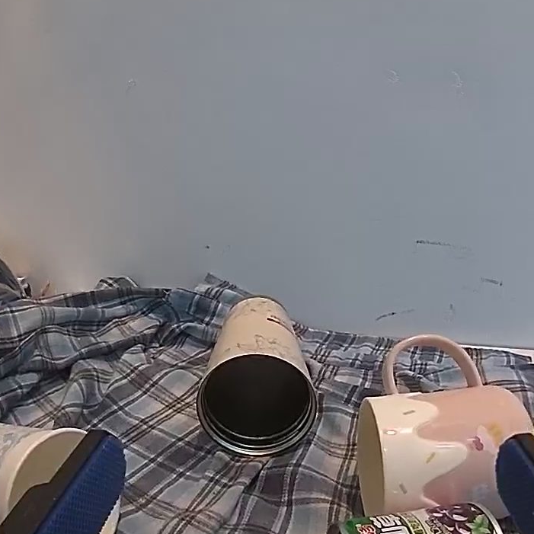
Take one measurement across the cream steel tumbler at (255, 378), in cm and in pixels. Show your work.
Actual size: about 8.3 cm
Opposite edges: (197, 399), (306, 361)
Size in the image = sqrt((306 - 197)^2 + (399 - 361)^2) = 115 px
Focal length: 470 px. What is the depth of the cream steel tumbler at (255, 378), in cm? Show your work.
Depth = focal length * actual size / size in the image = 470 * 8.3 / 115 = 33.9 cm
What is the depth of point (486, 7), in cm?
38.0
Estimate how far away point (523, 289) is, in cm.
47.5
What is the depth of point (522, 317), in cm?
48.5
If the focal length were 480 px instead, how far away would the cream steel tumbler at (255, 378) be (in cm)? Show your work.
Depth = focal length * actual size / size in the image = 480 * 8.3 / 115 = 34.6 cm
